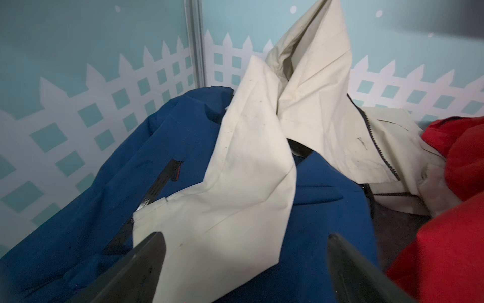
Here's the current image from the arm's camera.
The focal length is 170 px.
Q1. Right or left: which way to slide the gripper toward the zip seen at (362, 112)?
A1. Should be right.

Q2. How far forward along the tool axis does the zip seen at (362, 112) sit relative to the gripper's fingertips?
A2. About 25.9 centimeters.

